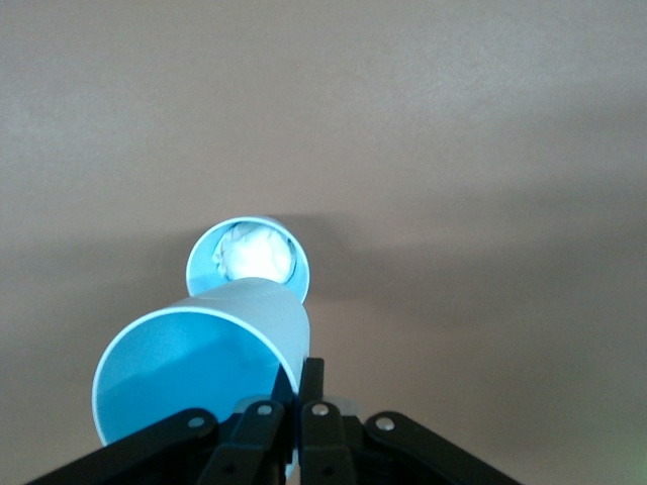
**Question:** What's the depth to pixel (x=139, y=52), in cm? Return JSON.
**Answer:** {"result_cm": 28.5}

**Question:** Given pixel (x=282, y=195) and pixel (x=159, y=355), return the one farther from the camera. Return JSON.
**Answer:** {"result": "pixel (x=282, y=195)"}

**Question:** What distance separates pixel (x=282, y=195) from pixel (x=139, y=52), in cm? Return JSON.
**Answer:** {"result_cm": 14.8}

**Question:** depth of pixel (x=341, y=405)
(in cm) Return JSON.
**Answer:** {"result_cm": 28.1}

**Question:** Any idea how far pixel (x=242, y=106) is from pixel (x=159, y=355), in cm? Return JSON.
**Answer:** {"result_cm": 20.2}

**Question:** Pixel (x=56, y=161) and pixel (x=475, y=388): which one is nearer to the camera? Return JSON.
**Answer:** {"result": "pixel (x=56, y=161)"}

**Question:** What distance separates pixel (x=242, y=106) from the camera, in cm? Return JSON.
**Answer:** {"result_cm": 29.9}

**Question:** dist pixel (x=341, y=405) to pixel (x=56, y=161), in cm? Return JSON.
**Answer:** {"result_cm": 28.3}

